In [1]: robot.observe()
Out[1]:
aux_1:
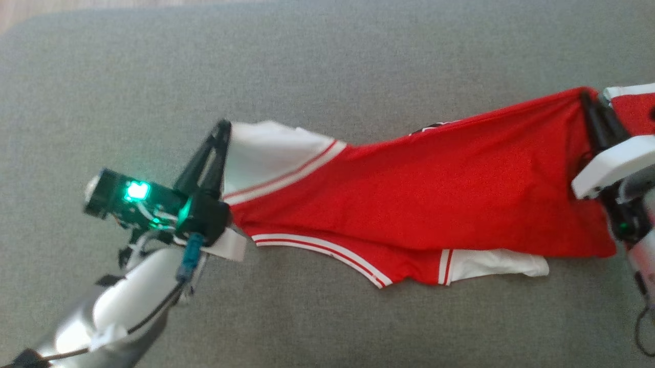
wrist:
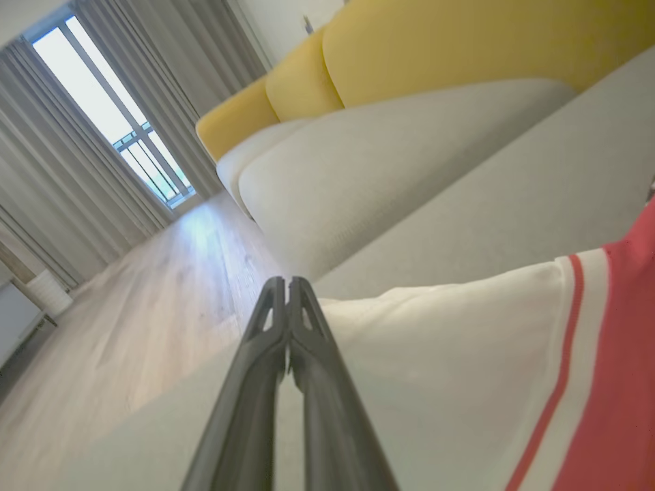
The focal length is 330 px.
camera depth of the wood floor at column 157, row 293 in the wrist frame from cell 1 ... 1.74 metres
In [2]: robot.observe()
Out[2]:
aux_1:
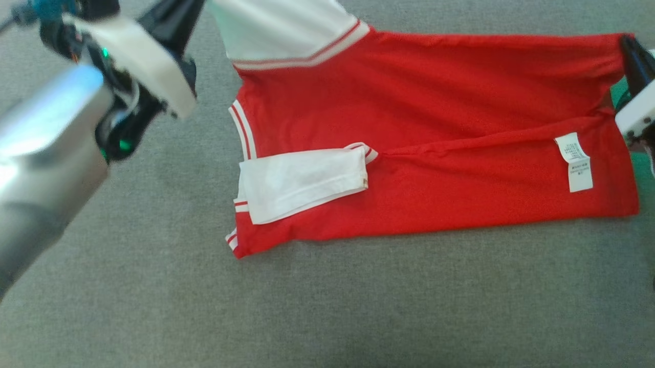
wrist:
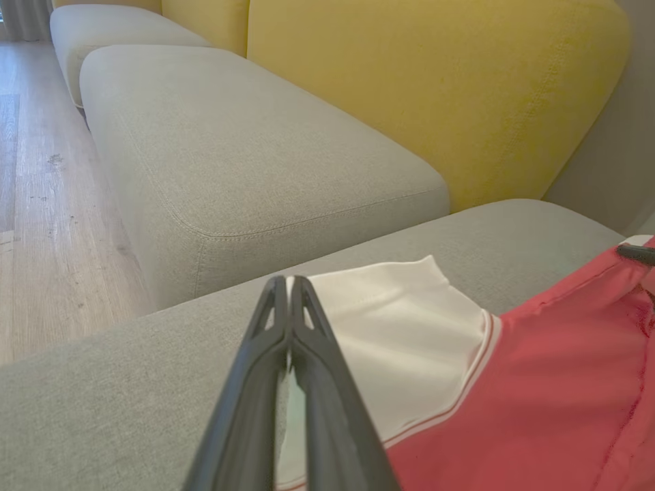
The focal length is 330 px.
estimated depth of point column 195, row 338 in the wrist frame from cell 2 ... 0.25 metres
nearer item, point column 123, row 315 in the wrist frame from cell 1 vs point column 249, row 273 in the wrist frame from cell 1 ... Point column 249, row 273 in the wrist frame from cell 1
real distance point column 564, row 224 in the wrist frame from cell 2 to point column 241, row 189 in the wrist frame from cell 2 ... 0.49 metres
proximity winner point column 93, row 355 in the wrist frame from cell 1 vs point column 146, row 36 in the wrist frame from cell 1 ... Point column 93, row 355 in the wrist frame from cell 1
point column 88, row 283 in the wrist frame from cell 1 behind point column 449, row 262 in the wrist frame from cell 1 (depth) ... 2.61 metres
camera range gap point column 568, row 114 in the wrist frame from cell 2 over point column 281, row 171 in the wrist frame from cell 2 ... 0.14 metres
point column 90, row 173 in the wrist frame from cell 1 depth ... 2.96 metres
